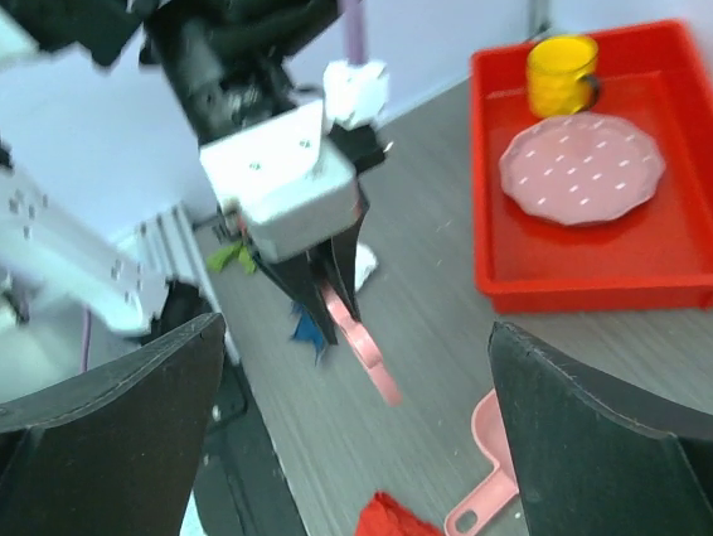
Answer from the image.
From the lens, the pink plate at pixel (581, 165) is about 64.4 centimeters away.
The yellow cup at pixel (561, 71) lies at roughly 65.2 centimeters from the camera.
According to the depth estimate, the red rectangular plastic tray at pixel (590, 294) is 50.6 centimeters from the camera.
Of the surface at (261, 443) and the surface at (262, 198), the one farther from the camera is the surface at (261, 443).
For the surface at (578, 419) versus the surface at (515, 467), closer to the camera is the surface at (578, 419).
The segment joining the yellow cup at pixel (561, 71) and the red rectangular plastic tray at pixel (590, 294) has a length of 32.7 centimeters.
